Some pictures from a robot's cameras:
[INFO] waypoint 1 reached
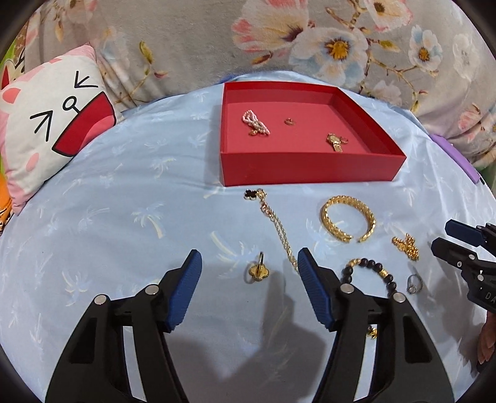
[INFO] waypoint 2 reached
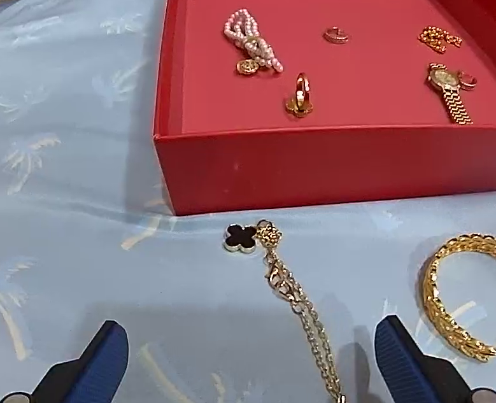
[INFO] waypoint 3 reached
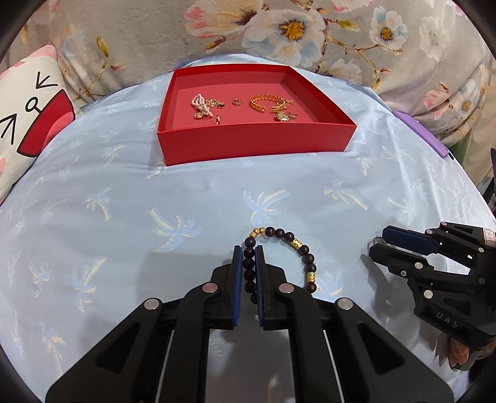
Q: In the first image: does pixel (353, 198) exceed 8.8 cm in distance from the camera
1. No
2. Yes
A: 2
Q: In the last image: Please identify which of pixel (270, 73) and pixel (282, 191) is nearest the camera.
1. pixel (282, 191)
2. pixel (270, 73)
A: 1
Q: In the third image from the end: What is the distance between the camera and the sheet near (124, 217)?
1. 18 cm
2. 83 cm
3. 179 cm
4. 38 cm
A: 1
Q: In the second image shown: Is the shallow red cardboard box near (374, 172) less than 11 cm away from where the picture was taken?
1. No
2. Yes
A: 1
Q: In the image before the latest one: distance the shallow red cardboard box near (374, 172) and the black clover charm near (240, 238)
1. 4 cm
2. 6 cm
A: 2
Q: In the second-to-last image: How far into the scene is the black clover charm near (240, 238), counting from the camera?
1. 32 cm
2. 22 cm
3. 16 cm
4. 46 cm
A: 3
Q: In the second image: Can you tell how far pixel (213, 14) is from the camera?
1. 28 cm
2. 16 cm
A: 1
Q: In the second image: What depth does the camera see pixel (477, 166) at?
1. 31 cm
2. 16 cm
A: 2
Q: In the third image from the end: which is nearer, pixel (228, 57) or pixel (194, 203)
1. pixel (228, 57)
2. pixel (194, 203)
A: 2
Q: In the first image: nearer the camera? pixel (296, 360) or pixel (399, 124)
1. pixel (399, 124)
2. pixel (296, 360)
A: 2
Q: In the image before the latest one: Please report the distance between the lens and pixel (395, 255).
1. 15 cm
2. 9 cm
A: 1
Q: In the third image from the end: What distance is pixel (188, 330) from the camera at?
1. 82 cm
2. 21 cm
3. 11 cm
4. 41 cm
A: 3
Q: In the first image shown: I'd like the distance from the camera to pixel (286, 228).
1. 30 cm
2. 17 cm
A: 2
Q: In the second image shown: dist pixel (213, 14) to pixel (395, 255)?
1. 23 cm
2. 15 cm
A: 1
